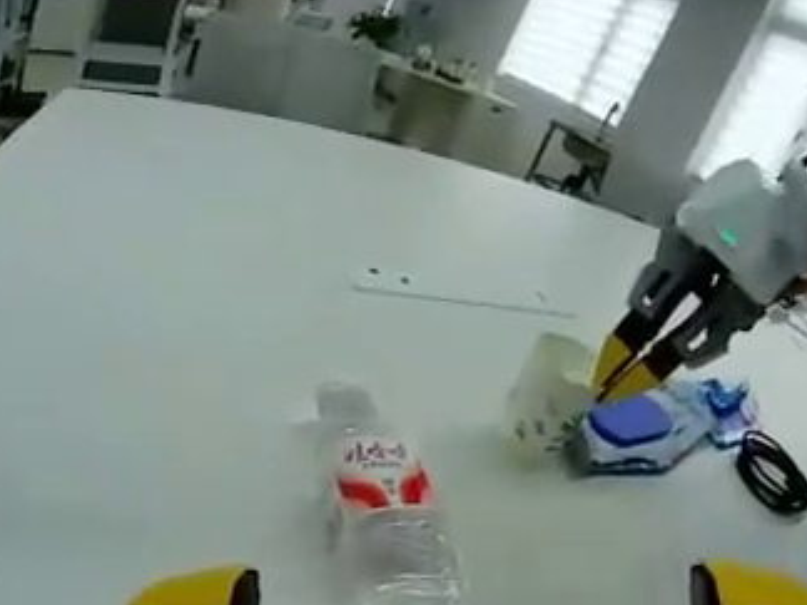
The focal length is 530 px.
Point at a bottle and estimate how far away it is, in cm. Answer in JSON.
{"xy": [397, 566], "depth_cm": 22.5}
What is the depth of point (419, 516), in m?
0.240
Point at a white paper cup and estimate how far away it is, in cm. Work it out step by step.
Pixel: (551, 397)
Edge pixels: (522, 455), (579, 342)
Size in pixels = sqrt((579 - 522)^2 + (455 - 342)^2) = 127 px
Real size: about 9.3 cm
Depth = focal length * real size / size in pixels = 530 * 9.3 / 127 = 38.8 cm
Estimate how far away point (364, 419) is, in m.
0.288
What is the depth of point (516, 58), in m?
4.213
